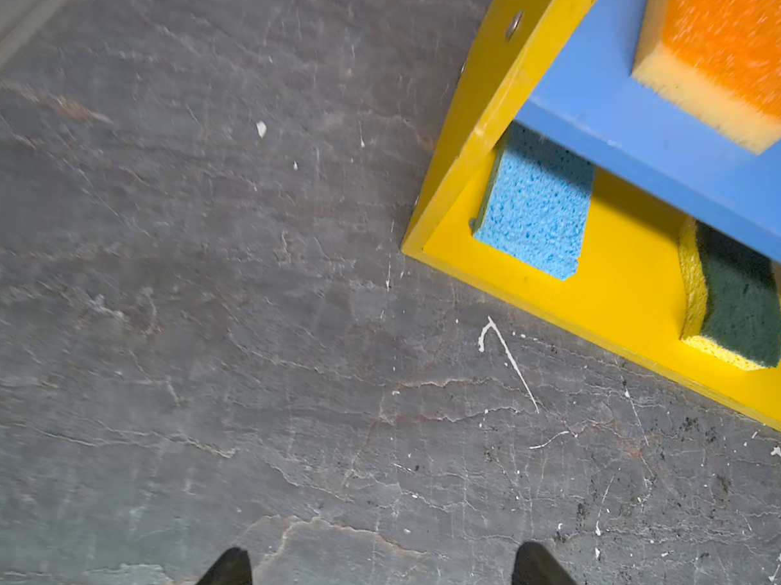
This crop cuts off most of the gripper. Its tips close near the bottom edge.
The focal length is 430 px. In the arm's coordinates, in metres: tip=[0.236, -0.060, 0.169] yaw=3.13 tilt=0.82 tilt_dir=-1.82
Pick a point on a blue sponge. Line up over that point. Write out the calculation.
Blue sponge: pixel (537, 204)
Going straight down, the gripper lands at: (308, 522)
Error right in the image: about 0.149 m
Error up in the image: about 0.197 m
Image right, in the arm's axes = (cos(yaw), sin(yaw)) = (cos(3.13), sin(3.13)) = (-1.000, 0.012)
Image up, in the arm's axes = (-sin(yaw), cos(yaw)) = (-0.012, -1.000)
Move = error right * image right + error up * image up = 0.149 * (-1.000, 0.012) + 0.197 * (-0.012, -1.000) = (-0.151, -0.195) m
Target = tip + move = (0.236, -0.060) + (-0.151, -0.195) = (0.085, -0.255) m
Distance to move = sqrt((-0.151)^2 + (-0.195)^2) = 0.247 m
Lined up already (within 0.02 m)? 0.247 >= 0.02, so no
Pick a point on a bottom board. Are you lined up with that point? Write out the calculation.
Bottom board: pixel (618, 303)
Going straight down, the gripper lands at: (308, 522)
Error right in the image: about 0.220 m
Error up in the image: about 0.139 m
Image right, in the arm's axes = (cos(yaw), sin(yaw)) = (cos(3.13), sin(3.13)) = (-1.000, 0.012)
Image up, in the arm's axes = (-sin(yaw), cos(yaw)) = (-0.012, -1.000)
Move = error right * image right + error up * image up = 0.220 * (-1.000, 0.012) + 0.139 * (-0.012, -1.000) = (-0.222, -0.136) m
Target = tip + move = (0.236, -0.060) + (-0.222, -0.136) = (0.014, -0.196) m
Distance to move = sqrt((-0.222)^2 + (-0.136)^2) = 0.260 m
Lined up (within 0.02 m)? 0.260 >= 0.02, so no
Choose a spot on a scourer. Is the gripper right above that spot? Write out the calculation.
Scourer: pixel (721, 57)
Going straight down, the gripper lands at: (308, 522)
Error right in the image: about 0.141 m
Error up in the image: about 0.173 m
Image right, in the arm's axes = (cos(yaw), sin(yaw)) = (cos(3.13), sin(3.13)) = (-1.000, 0.012)
Image up, in the arm's axes = (-sin(yaw), cos(yaw)) = (-0.012, -1.000)
Move = error right * image right + error up * image up = 0.141 * (-1.000, 0.012) + 0.173 * (-0.012, -1.000) = (-0.143, -0.171) m
Target = tip + move = (0.236, -0.060) + (-0.143, -0.171) = (0.093, -0.231) m
Distance to move = sqrt((-0.143)^2 + (-0.171)^2) = 0.223 m
Lined up (within 0.02 m)? 0.223 >= 0.02, so no
